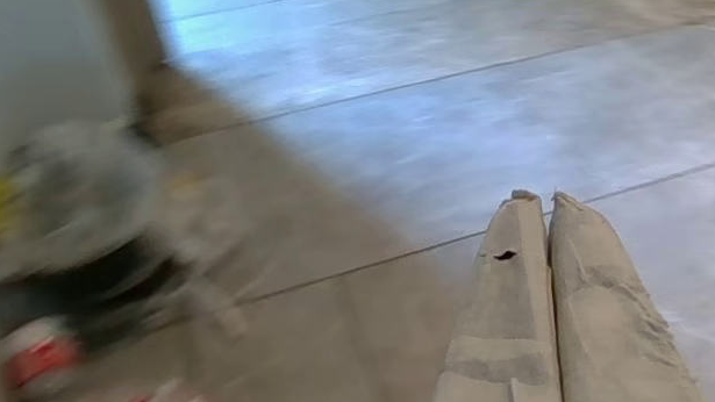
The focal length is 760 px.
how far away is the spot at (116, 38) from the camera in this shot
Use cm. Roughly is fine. 122 centimeters
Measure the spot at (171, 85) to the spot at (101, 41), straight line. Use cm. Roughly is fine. 23 centimeters
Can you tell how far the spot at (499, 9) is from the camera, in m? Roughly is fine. 1.48 meters
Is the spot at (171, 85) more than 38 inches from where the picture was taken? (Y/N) Y
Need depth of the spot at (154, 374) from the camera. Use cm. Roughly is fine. 93 centimeters
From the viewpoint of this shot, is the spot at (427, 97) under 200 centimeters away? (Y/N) Y
